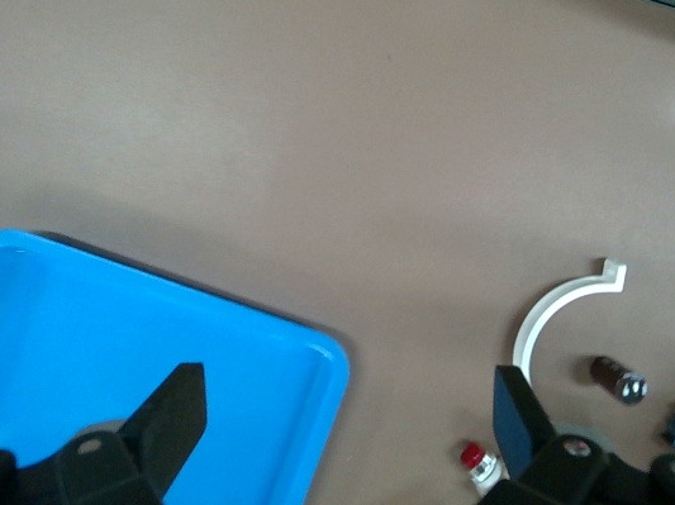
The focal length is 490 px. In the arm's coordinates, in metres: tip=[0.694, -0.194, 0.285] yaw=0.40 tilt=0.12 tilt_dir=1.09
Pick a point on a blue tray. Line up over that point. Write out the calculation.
Blue tray: at (79, 333)
Where the gripper would land: (341, 270)
Gap right in the picture ≈ -0.236 m
Gap up in the picture ≈ -0.049 m
Picture right, in the arm's axes = (cos(yaw), sin(yaw)) = (cos(0.40), sin(0.40)) = (0.921, 0.389)
Picture up, in the arm's axes = (-sin(yaw), cos(yaw)) = (-0.389, 0.921)
Move = gap right × picture right + gap up × picture up = -0.236 × (0.921, 0.389) + (-0.049) × (-0.389, 0.921) = (-0.198, -0.137) m
New position = tip + move = (0.694, -0.194) + (-0.198, -0.137) = (0.496, -0.331) m
Length of the move = √((-0.198)² + (-0.137)²) = 0.241 m
Already lined up (within 0.02 m)? 0.241 ≥ 0.02, so no
